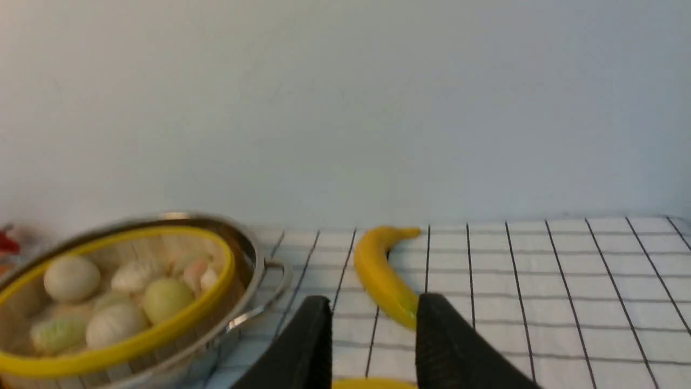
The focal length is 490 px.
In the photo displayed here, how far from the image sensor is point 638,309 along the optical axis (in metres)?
0.471

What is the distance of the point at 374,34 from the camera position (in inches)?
19.39

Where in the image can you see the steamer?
[135, 341]

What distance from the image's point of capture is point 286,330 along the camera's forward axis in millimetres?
96

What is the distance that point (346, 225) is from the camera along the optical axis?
24.83 inches

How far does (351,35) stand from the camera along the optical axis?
496mm

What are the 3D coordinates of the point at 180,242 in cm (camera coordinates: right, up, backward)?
(-18.8, -4.2, -52.7)

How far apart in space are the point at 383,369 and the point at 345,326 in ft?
0.212

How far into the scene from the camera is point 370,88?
52.4 centimetres

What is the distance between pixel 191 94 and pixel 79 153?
0.176 m

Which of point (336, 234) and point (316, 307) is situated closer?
point (316, 307)

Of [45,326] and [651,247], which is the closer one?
[45,326]

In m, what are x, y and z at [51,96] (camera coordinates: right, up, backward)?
(-0.351, 0.123, -0.567)

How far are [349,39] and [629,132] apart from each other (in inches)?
12.49

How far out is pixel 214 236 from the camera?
51.7 cm

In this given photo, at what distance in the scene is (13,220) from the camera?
26.69 inches

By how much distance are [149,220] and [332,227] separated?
0.712 ft

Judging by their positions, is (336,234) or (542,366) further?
(336,234)
